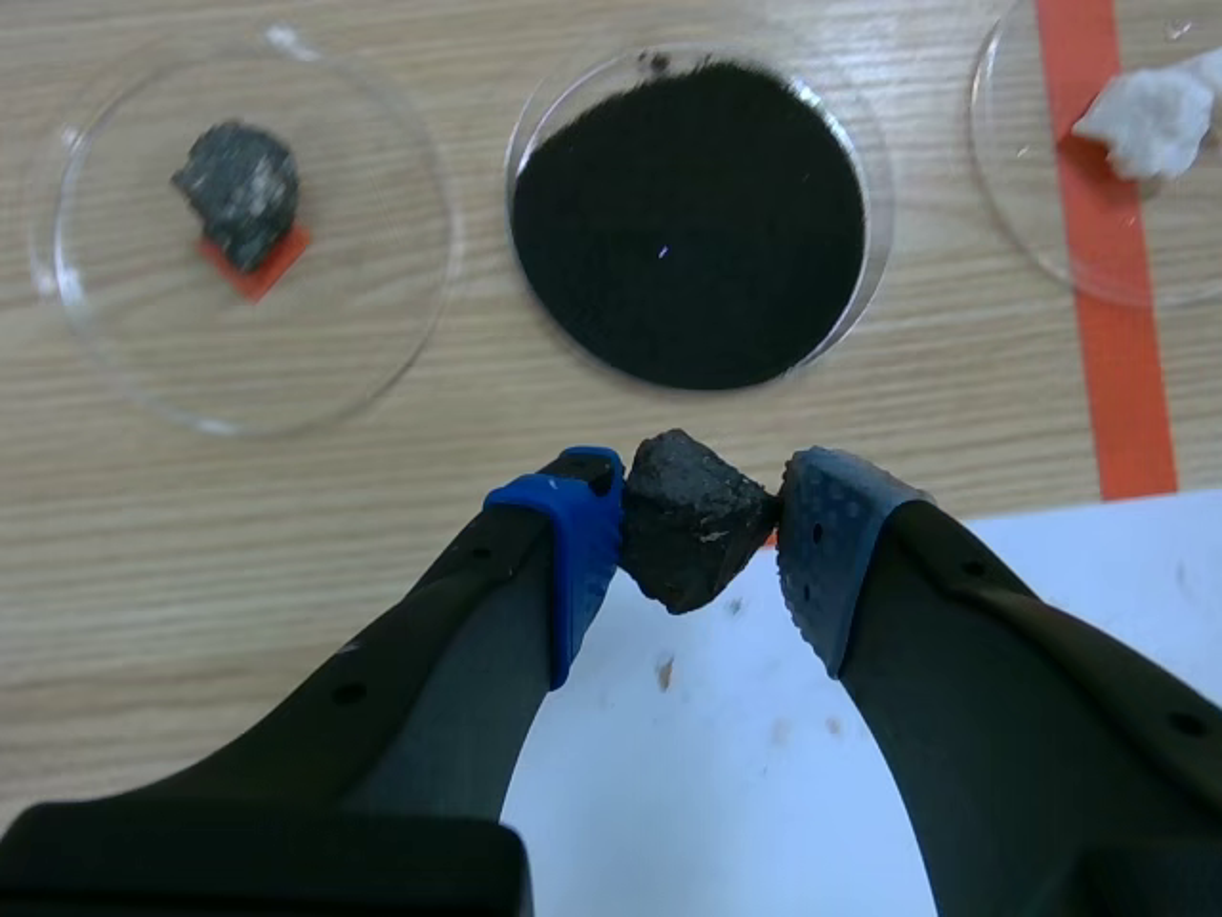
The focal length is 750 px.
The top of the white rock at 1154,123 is 1.5 cm above the table.
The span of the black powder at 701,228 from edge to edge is 8.4 cm.
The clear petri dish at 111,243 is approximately 10.1 cm in width.
